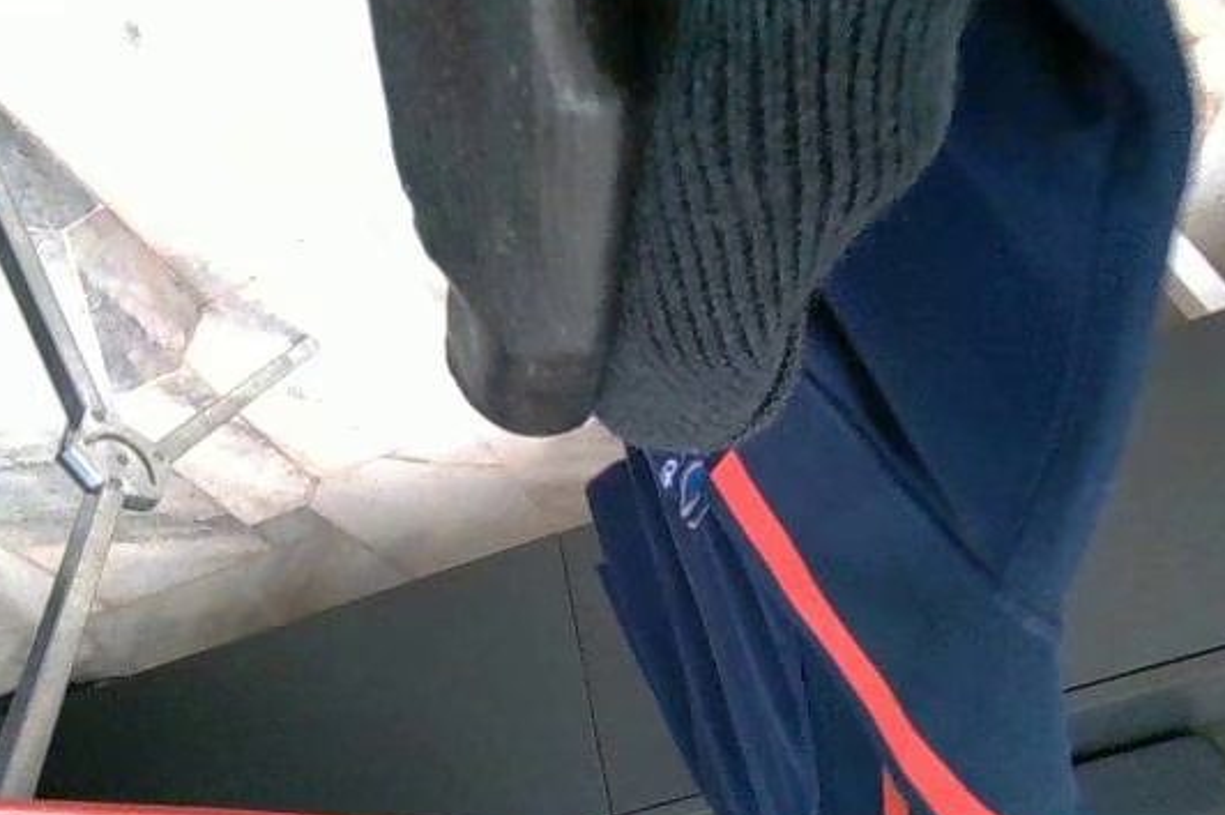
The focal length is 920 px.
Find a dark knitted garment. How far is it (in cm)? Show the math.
Pixel: (807, 77)
Edge pixels: (648, 145), (890, 204)
Size in the image = sqrt((890 - 648)**2 + (204 - 145)**2) = 249 px
Real size ~ 1.9 cm
Distance from the camera = focal length * real size / size in the image = 920 * 1.9 / 249 = 7.0 cm
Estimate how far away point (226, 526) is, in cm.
124.4
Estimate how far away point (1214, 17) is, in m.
0.877
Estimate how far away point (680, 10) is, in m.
0.068
